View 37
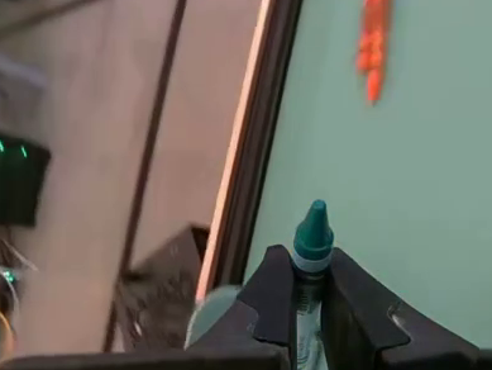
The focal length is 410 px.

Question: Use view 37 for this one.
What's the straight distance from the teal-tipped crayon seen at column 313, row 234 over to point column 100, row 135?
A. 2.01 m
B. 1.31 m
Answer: A.

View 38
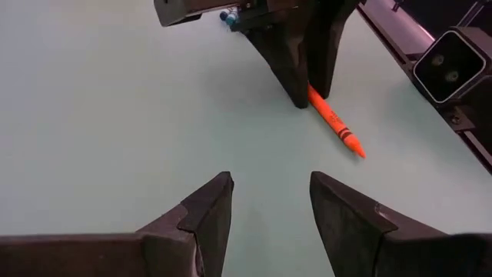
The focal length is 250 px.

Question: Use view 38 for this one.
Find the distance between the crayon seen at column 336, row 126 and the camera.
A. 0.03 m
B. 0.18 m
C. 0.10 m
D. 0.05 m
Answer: B.

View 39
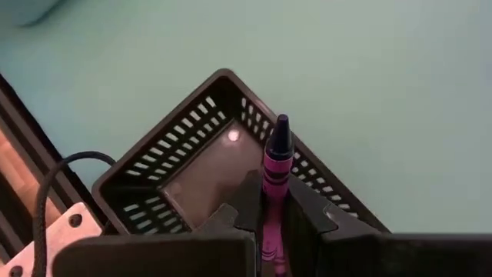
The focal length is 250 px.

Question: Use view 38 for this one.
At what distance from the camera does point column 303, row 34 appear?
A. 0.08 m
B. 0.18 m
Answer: B.

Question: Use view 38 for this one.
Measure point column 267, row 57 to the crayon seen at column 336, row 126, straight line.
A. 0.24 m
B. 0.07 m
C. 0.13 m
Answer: B.

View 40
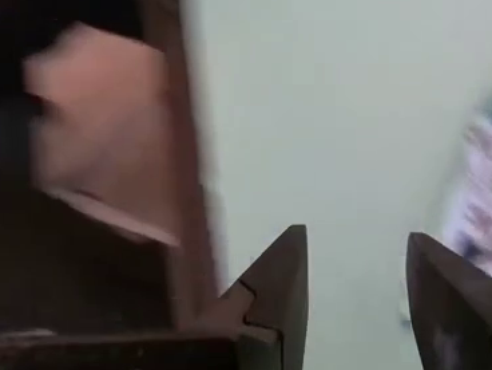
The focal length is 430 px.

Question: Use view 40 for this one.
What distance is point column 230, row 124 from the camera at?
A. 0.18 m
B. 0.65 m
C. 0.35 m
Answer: A.

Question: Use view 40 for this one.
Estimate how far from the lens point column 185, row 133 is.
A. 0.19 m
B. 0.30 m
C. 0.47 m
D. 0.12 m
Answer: A.

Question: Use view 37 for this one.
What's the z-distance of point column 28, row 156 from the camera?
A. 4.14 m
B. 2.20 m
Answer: B.

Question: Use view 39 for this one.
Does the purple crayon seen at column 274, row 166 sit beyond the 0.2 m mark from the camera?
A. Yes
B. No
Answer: B.

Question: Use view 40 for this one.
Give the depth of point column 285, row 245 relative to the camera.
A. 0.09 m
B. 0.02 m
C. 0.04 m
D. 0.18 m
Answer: A.

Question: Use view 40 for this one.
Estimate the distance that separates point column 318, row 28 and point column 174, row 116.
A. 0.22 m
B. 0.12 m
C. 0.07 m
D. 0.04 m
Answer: C.

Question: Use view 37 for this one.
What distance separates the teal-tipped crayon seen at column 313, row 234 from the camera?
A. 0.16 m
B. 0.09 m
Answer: B.

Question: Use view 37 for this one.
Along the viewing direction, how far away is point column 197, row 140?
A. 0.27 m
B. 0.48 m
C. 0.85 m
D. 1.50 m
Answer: D.

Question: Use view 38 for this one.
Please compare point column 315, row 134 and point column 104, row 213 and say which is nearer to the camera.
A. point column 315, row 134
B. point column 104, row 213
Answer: B.

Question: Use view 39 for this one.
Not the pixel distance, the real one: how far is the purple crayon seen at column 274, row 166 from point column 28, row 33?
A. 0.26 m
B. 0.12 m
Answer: A.

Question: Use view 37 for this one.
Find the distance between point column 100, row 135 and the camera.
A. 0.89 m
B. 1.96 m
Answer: B.

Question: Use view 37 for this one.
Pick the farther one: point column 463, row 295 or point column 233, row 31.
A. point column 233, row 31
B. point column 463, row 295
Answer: A.

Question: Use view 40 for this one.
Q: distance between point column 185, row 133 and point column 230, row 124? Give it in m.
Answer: 0.02 m

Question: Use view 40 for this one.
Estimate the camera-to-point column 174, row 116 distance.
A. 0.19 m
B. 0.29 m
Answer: A.

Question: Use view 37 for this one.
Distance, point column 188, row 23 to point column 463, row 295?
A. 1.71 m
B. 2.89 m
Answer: A.

